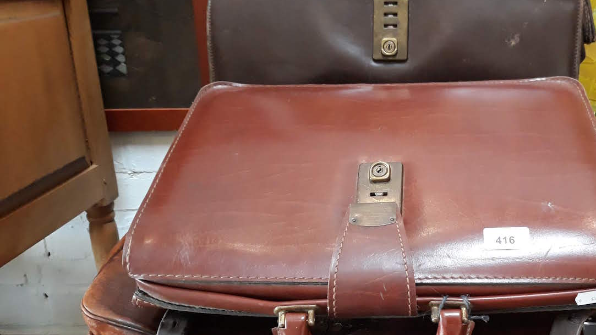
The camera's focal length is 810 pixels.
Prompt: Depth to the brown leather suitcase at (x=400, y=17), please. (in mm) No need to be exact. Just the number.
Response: 907

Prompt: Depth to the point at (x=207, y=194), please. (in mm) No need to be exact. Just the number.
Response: 754

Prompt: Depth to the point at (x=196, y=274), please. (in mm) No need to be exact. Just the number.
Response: 702

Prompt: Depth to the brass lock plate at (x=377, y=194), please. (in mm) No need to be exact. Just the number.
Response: 738

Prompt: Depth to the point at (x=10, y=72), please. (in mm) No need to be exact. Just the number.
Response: 910

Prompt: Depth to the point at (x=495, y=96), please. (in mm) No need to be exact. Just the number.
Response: 845

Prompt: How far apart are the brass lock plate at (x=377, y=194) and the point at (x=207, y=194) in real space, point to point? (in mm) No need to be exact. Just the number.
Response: 161

